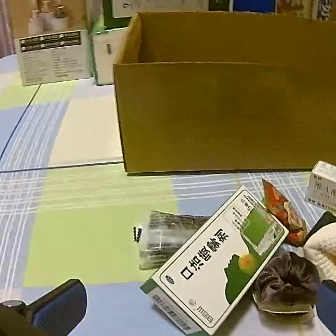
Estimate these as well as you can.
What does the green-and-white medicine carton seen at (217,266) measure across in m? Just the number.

0.056

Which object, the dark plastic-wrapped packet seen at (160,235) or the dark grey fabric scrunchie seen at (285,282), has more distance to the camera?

dark plastic-wrapped packet

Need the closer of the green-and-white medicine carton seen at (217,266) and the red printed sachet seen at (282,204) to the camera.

green-and-white medicine carton

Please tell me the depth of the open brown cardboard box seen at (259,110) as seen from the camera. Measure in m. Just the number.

0.342

